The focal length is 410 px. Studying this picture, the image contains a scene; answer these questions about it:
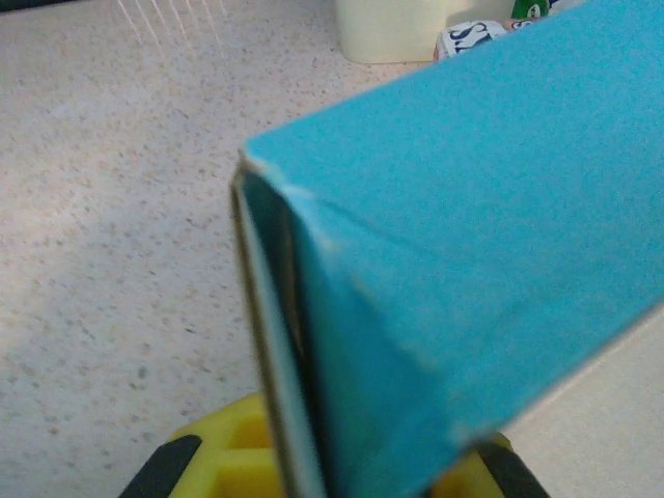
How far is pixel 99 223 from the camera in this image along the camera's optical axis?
0.236 meters

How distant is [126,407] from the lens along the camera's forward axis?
17.3 centimetres

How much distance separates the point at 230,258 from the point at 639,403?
0.186 m

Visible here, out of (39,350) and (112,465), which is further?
(39,350)

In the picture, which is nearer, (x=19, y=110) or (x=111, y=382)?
(x=111, y=382)

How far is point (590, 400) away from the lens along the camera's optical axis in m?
0.153

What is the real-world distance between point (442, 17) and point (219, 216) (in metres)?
0.189

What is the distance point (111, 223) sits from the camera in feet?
0.771

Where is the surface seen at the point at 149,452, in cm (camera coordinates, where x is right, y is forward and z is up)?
(-7.3, 16.1, -8.3)

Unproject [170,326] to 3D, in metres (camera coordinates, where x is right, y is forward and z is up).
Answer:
(-0.077, 0.193, -0.037)

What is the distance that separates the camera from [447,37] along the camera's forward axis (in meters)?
0.232

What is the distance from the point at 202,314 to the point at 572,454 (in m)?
0.162

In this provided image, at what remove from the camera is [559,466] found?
5.60 inches

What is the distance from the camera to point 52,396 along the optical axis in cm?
18.0

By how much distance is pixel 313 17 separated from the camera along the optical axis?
34.1cm

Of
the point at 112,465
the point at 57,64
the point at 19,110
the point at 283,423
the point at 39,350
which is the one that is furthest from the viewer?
the point at 57,64

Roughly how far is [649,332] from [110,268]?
10.11 inches

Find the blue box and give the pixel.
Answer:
(467, 238)
